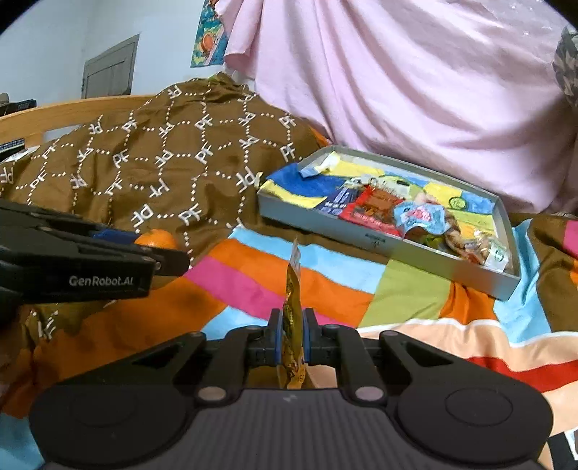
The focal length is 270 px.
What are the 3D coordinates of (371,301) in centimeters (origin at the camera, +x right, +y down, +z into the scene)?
(8.1, 5.0, 26.1)

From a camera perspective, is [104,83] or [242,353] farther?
[104,83]

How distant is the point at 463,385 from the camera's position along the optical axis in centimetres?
5.0

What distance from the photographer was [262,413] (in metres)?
0.049

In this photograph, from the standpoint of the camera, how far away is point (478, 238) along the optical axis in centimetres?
25.9

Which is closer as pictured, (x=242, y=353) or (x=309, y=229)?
(x=242, y=353)

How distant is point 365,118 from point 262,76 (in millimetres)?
264

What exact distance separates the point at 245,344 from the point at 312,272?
20.3 cm

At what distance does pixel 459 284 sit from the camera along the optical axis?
258 mm

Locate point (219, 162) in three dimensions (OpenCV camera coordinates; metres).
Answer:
(-0.108, -0.132, 0.375)

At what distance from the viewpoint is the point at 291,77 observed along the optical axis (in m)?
0.521

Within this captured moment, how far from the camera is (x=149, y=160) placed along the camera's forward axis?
37.1cm

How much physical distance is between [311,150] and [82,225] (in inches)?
15.59

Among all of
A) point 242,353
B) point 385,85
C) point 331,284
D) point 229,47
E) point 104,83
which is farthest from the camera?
point 104,83

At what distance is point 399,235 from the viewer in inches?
10.68

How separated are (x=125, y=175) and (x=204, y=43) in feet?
2.219

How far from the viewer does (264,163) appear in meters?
0.379
